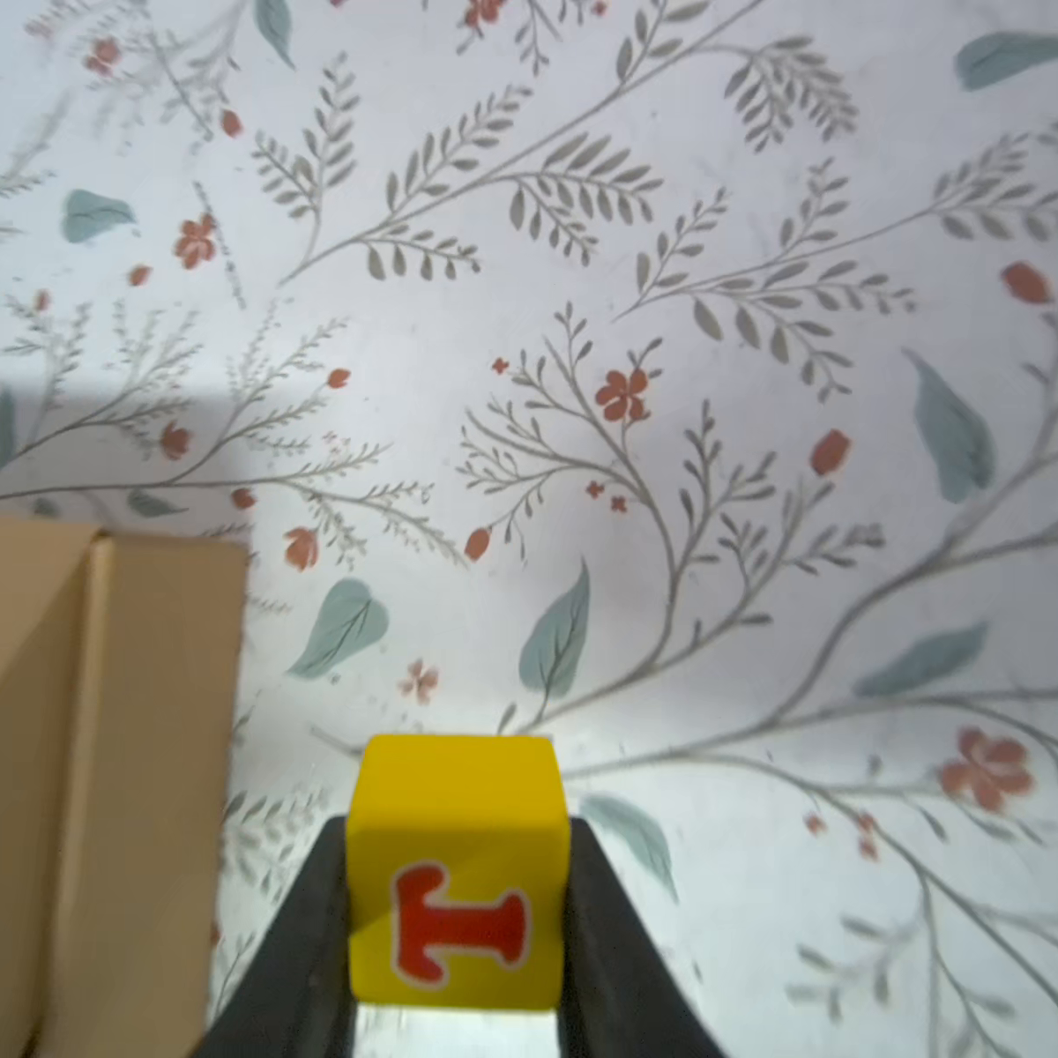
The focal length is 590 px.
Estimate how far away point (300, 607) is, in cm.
17.3
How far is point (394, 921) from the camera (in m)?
0.079
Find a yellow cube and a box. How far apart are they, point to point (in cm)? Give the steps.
Yellow cube: pixel (460, 817), depth ≈ 7.8 cm
Box: pixel (37, 802), depth ≈ 10.7 cm
Difference in the image plane ≈ 7.7 cm
Depth difference = 10.7 - 7.8 = 2.9 cm
Straight-line distance = √(difference in the image plane² + depth difference²) = √(7.7² + 2.9²) = 8.2 cm
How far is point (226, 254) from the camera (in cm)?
18.9
